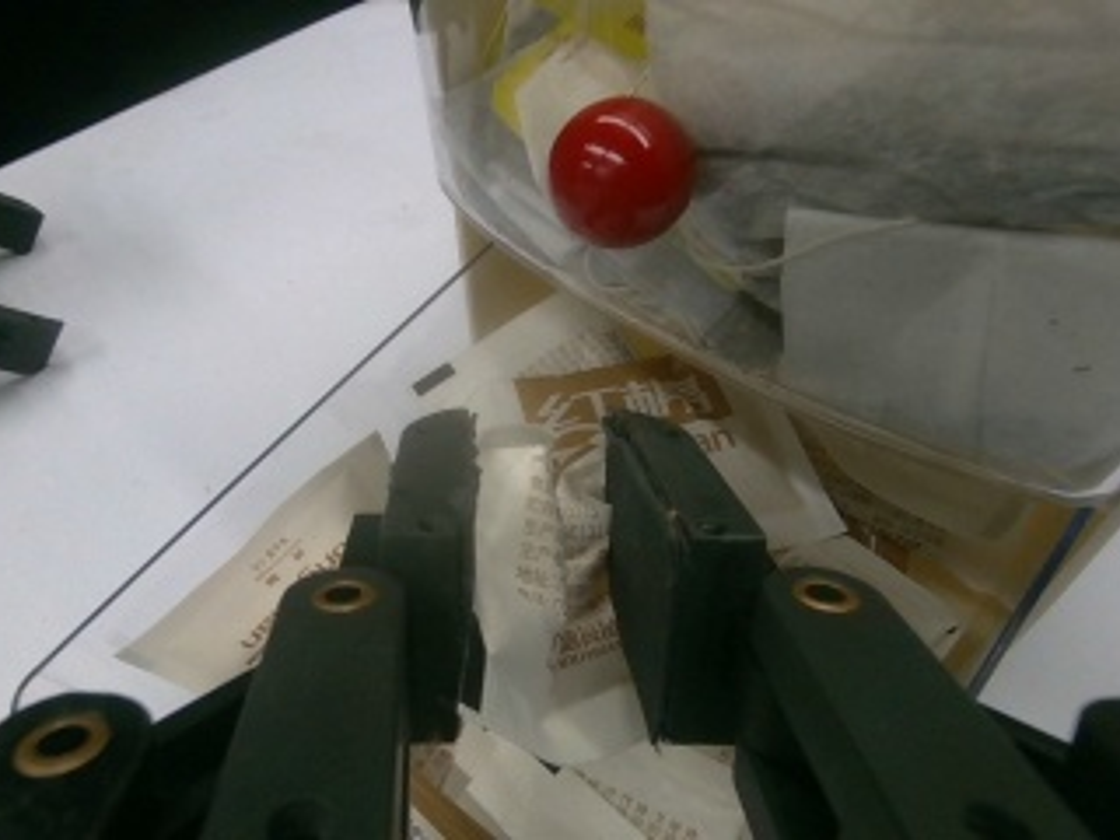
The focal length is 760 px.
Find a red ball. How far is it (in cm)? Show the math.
Position in the image: (621, 173)
Edges: (623, 96), (623, 246)
Size in the image = 246 − 96 = 150 px
Real size ≈ 1.7 cm
Distance from the camera = focal length × real size ÷ size in the image = 760 × 1.7 ÷ 150 = 8.6 cm
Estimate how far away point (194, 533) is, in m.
0.23
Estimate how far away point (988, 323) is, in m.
0.08
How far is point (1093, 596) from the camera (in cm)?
18.8
